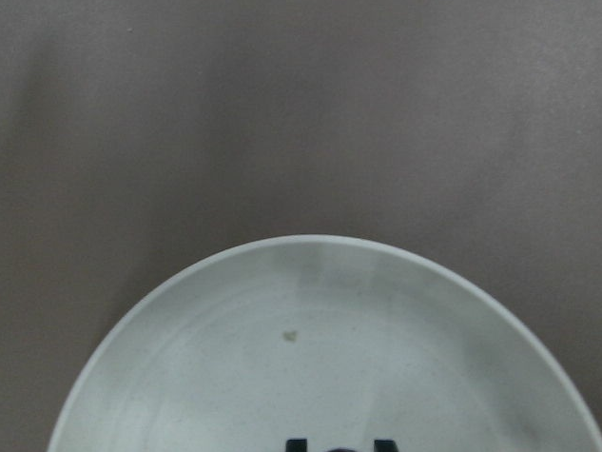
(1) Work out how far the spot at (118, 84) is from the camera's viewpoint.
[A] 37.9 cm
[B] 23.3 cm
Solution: [B]
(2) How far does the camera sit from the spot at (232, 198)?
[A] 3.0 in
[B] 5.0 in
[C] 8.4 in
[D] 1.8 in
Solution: [C]
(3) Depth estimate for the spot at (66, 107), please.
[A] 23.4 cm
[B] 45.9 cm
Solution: [A]
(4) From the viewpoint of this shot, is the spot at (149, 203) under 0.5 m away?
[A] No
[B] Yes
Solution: [B]
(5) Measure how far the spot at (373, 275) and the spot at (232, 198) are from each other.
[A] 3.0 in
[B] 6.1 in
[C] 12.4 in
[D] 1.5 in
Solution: [A]
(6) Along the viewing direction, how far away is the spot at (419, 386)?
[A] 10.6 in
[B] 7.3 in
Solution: [B]
